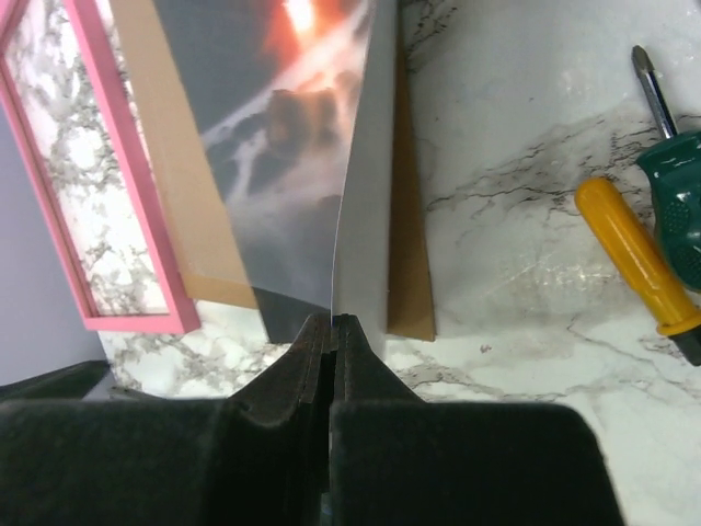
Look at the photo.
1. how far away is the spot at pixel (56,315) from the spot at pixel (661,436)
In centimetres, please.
Taking depth into account, the spot at pixel (661,436) and the spot at pixel (56,315) are 82.7 cm apart.
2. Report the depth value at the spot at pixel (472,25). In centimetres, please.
In this image, the depth of the spot at pixel (472,25) is roughly 20.6 cm.
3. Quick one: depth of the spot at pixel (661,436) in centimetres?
The estimated depth of the spot at pixel (661,436) from the camera is 20.7 cm.
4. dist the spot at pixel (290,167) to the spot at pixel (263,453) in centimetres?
The distance separating the spot at pixel (290,167) and the spot at pixel (263,453) is roughly 27.4 cm.
